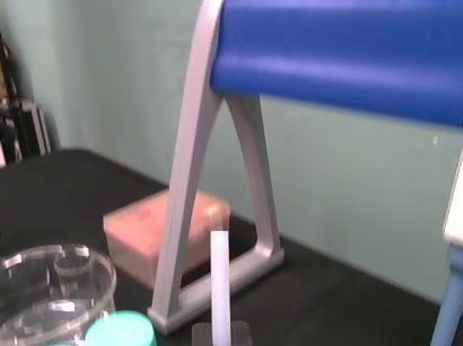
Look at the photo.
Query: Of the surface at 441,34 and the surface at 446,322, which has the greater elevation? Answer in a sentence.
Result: Of the surface at 441,34 and the surface at 446,322, the surface at 441,34 is higher.
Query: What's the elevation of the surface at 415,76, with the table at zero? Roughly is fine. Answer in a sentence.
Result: The surface at 415,76 is 23 centimeters above the table.
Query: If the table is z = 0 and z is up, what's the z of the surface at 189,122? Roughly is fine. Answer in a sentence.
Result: Measured up from the table, the surface at 189,122 is at 18 centimeters.
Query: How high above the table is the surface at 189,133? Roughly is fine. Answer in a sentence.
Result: The surface at 189,133 is 17 centimeters above the table.
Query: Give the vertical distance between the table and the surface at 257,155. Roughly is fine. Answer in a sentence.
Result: The surface at 257,155 is 13 centimeters above the table.
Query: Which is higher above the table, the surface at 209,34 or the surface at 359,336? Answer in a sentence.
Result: The one that's higher is the surface at 209,34.
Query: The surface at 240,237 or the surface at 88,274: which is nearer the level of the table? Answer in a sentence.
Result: The one that's lower is the surface at 240,237.
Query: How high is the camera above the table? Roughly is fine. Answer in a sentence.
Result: The lens's height over the table is 28 centimeters.
